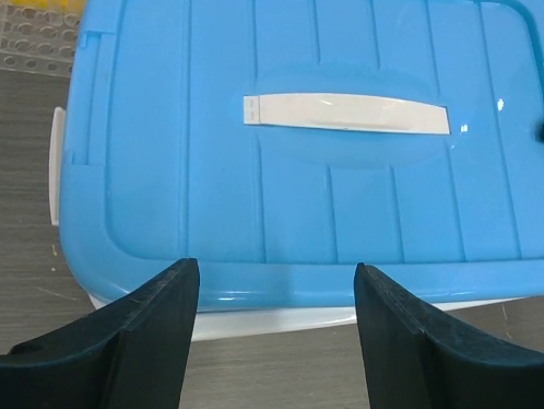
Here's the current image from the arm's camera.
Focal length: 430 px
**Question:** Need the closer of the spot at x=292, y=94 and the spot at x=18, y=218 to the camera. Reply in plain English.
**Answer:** I'd say the spot at x=292, y=94.

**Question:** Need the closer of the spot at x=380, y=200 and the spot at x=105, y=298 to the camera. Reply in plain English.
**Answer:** I'd say the spot at x=105, y=298.

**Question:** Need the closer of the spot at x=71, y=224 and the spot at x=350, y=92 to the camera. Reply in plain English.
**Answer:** I'd say the spot at x=71, y=224.

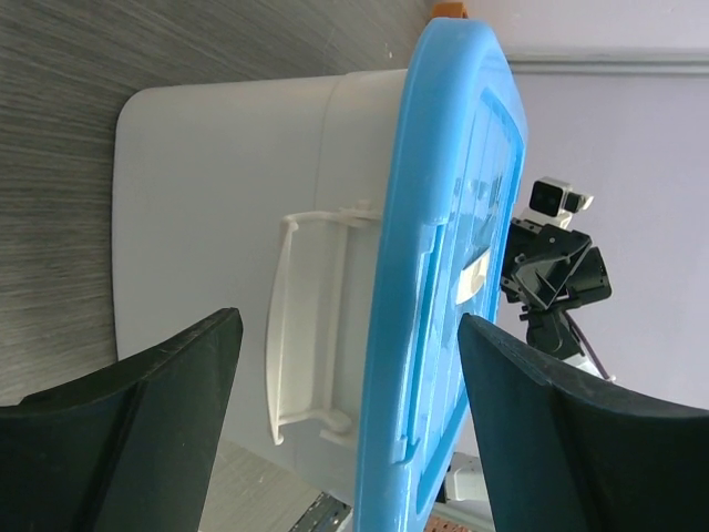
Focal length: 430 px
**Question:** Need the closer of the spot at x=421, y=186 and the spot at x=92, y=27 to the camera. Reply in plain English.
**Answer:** I'd say the spot at x=421, y=186.

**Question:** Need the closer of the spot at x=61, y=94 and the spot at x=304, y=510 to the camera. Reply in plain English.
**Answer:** I'd say the spot at x=61, y=94.

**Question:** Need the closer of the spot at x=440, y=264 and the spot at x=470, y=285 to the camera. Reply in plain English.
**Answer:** I'd say the spot at x=440, y=264.

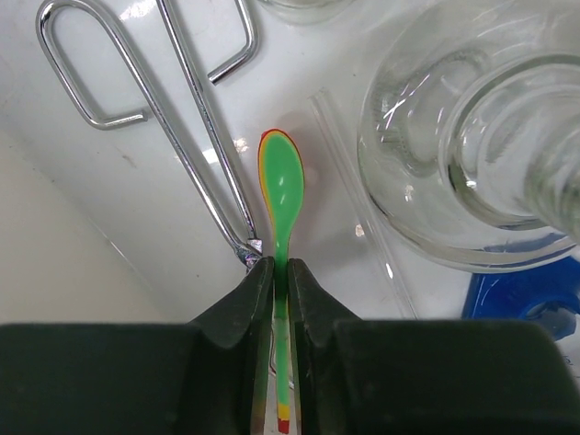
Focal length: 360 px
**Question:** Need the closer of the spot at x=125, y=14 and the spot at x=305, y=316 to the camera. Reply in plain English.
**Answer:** I'd say the spot at x=305, y=316.

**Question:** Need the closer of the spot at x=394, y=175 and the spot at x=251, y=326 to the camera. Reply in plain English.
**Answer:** I'd say the spot at x=251, y=326.

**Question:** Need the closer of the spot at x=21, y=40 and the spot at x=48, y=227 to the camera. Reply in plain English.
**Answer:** I'd say the spot at x=21, y=40.

